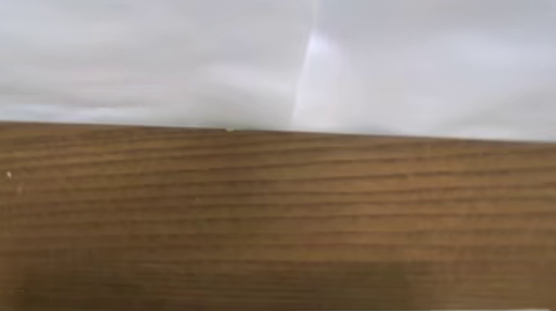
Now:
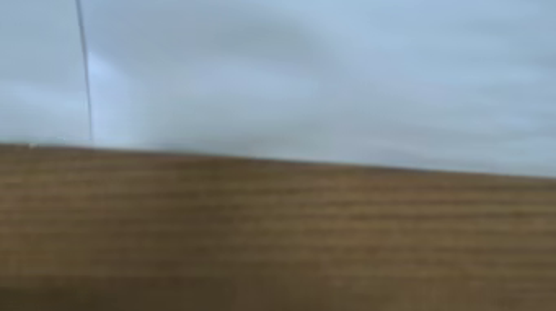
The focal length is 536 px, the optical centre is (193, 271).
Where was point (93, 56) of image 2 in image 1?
[316, 37]
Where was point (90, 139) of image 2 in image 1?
[292, 122]
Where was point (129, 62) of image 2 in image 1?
[357, 40]
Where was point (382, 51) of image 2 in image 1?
out of view
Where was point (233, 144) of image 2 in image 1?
[442, 123]
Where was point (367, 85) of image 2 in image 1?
out of view
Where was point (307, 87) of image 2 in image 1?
[543, 59]
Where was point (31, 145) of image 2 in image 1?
[229, 130]
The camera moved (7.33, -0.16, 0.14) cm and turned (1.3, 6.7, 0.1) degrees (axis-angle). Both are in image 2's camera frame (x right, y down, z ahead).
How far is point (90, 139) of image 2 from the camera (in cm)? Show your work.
Same point in image 1: (292, 122)
Lens distortion: small
With the camera's turn undone = (292, 122) rotated by (-1.3, -6.7, -0.1) degrees = (228, 137)
Parallax in x = 228 - 90 = 138 px
Pixels from centre = 228 - 193 = 35 px
Depth = (focal length × move right - pixels from centre × move ahead) / parallax = (536 × 7.33 - 35 × 0.14) / 138 = (3928.88 - 4.9) / 138 = 3923.98 / 138 = 28.4 cm
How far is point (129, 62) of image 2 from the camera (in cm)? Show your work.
Same point in image 1: (357, 40)
Lens distortion: small
With the camera's turn undone = (357, 40) rotated by (-1.3, -6.7, -0.1) degrees = (289, 60)
Parallax in x = 289 - 129 = 160 px
Pixels from centre = 289 - 193 = 96 px
Depth = (focal length × move right - pixels from centre × move ahead) / parallax = (536 × 7.33 - 96 × 0.14) / 160 = (3928.88 - 13.44) / 160 = 3915.44 / 160 = 24.5 cm
